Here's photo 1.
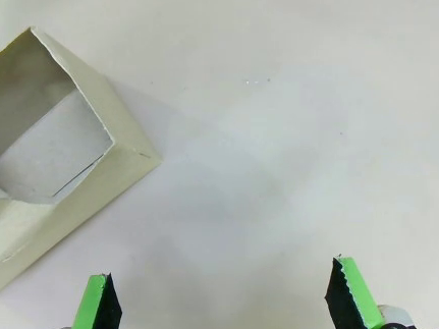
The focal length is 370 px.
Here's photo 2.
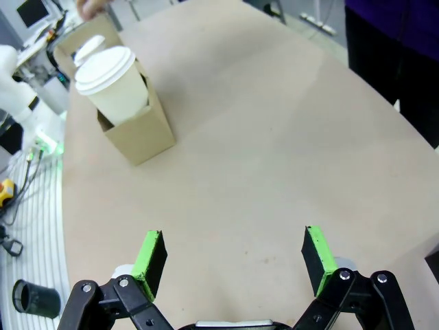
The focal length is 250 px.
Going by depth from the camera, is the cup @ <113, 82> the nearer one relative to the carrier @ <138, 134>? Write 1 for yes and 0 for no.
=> 1
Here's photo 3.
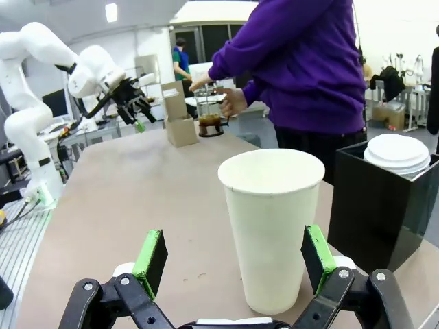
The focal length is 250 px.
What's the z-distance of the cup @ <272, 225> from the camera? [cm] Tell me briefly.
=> Measured from the camera, the cup @ <272, 225> is 18.2cm away.
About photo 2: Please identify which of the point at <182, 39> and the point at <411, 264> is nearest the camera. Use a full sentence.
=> In the comparison between the point at <182, 39> and the point at <411, 264>, the closer to the camera is the point at <411, 264>.
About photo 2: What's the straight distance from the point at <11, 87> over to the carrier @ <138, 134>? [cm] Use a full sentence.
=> The 3D distance between the point at <11, 87> and the carrier @ <138, 134> comes to 54.7cm.
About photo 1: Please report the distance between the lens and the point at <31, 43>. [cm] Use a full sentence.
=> The picture puts the point at <31, 43> at a depth of 17.7cm.
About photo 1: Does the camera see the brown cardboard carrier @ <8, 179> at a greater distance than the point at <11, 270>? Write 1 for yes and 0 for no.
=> 1
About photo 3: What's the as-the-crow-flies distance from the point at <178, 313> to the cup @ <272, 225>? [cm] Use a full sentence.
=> The cup @ <272, 225> lies at a distance from the point at <178, 313> of about 16.9cm.
